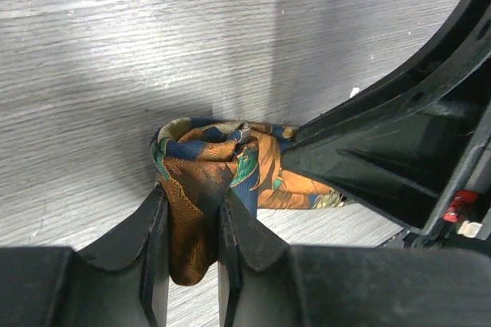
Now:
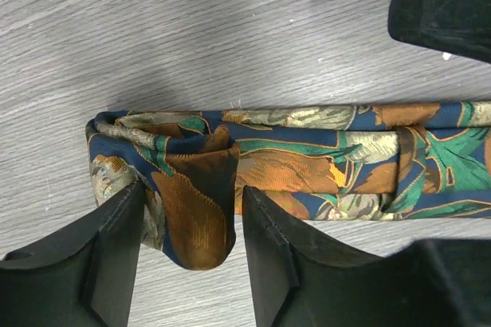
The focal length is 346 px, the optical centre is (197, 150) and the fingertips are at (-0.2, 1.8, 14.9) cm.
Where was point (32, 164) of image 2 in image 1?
[28, 181]
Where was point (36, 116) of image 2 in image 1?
[48, 122]
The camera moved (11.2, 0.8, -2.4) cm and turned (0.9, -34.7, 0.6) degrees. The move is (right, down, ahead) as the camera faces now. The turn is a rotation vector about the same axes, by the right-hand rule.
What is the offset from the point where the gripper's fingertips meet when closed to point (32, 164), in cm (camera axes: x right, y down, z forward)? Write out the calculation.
Match in image 1: (28, 181)
Lens distortion: small
Without the rotation = (28, 181) rotated by (-0.9, 34.7, -0.6) degrees = (250, 184)
Disparity in x = 250 - 32 = 218 px
Pixels from centre = 250 - 197 = 53 px
Depth = (focal length * move right - pixels from centre * move ahead) / disparity = (346 * 11.2 - 53 * (-2.4)) / 218 = (3875.2 - (-127.2)) / 218 = 4002.4 / 218 = 18.4 cm
Right of the camera = (x - centre x) * depth / focal length = (32 - 197) * 18.4 / 346 = -8.8 cm
Down from the camera = (y - centre y) * depth / focal length = (164 - 150) * 18.4 / 346 = 0.7 cm
From the fingertips = (right, down, depth) - fingertips = (-8.8, 0.7, 18.4) - (-0.2, 1.8, 14.9) = (-8.6, -1.1, 3.5) cm
Is that point where the fingertips would close? no
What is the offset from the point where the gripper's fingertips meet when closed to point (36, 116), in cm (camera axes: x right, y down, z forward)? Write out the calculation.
Match in image 1: (48, 122)
Lens distortion: small
Without the rotation = (48, 122) rotated by (-0.9, 34.7, -0.6) degrees = (267, 130)
Disparity in x = 267 - 36 = 231 px
Pixels from centre = 267 - 197 = 70 px
Depth = (focal length * move right - pixels from centre * move ahead) / disparity = (346 * 11.2 - 70 * (-2.4)) / 231 = (3875.2 - (-168)) / 231 = 4043.2 / 231 = 17.5 cm
Right of the camera = (x - centre x) * depth / focal length = (36 - 197) * 17.5 / 346 = -8.1 cm
Down from the camera = (y - centre y) * depth / focal length = (116 - 150) * 17.5 / 346 = -1.7 cm
From the fingertips = (right, down, depth) - fingertips = (-8.1, -1.7, 17.5) - (-0.2, 1.8, 14.9) = (-7.9, -3.5, 2.6) cm
Is that point where the fingertips would close? no
